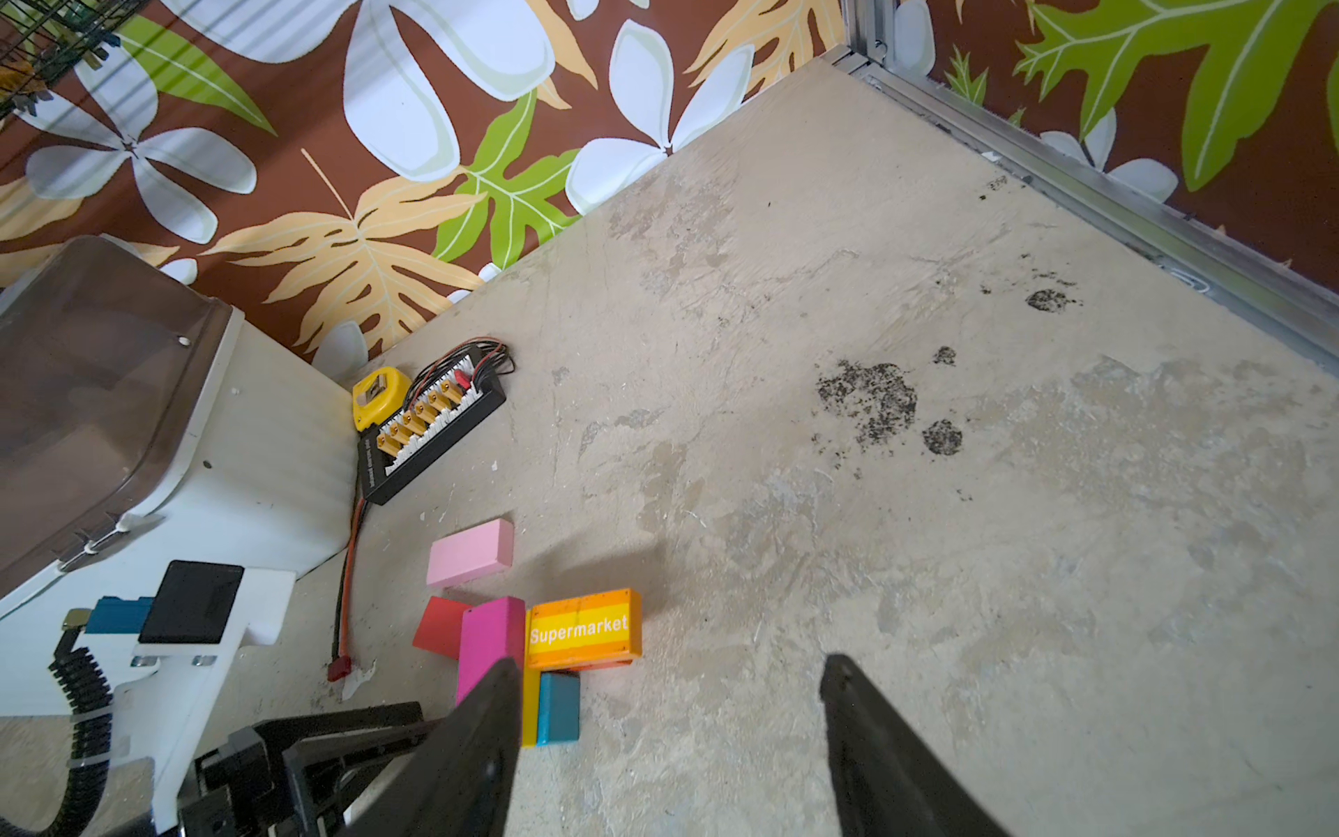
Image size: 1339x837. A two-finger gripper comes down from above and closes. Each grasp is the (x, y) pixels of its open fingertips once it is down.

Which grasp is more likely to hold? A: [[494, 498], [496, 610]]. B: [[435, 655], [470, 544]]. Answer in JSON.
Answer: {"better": "A", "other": "finger_hits_object"}

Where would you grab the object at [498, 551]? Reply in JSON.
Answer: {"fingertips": [[473, 596], [478, 521]]}

